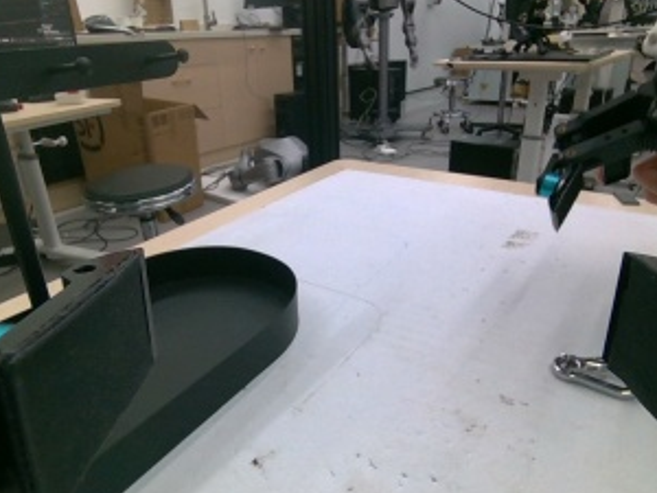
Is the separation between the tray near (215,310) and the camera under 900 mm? Yes.
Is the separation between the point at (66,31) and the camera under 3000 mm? Yes.
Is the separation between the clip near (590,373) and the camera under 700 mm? Yes.
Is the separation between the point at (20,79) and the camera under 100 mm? No.
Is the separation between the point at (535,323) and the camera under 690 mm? Yes.
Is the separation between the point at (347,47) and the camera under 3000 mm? No.
